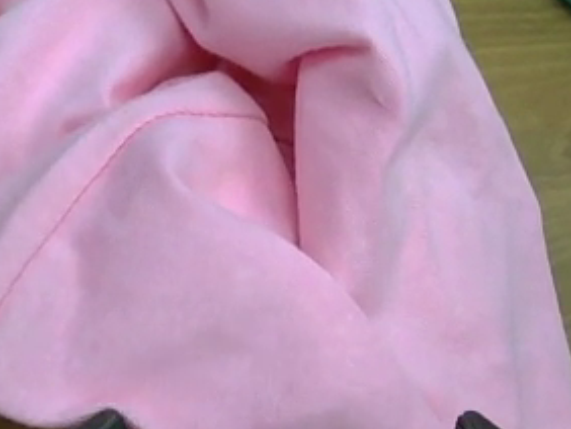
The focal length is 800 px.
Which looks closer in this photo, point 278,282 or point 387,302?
point 278,282

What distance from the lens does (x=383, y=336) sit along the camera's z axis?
0.181 m

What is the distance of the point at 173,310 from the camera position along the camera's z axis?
6.04 inches

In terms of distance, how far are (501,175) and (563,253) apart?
4.22 inches

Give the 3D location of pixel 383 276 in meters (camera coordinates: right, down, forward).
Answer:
(0.023, 0.015, 0.188)

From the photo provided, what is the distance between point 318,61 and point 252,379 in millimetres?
74

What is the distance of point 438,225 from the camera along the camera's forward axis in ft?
0.705

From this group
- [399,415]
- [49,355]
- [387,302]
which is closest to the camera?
[49,355]

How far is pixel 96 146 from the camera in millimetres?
168

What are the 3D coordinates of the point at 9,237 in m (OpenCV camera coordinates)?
(-0.052, 0.005, 0.153)

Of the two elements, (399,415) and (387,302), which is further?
(387,302)

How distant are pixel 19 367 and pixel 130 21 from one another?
9.3 cm

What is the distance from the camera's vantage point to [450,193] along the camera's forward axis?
0.225 metres

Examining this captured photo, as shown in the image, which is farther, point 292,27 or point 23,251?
point 292,27

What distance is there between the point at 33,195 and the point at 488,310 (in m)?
0.128

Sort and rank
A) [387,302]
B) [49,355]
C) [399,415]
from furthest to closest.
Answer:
[387,302], [399,415], [49,355]

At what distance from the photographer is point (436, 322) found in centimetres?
20.2

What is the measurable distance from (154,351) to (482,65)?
0.276 m

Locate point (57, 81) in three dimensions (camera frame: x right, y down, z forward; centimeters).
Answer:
(-5.1, -2.9, 18.6)

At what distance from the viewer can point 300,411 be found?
0.512 feet

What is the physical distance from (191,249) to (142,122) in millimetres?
34

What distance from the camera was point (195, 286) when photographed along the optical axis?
0.155 metres

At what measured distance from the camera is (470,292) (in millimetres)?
218
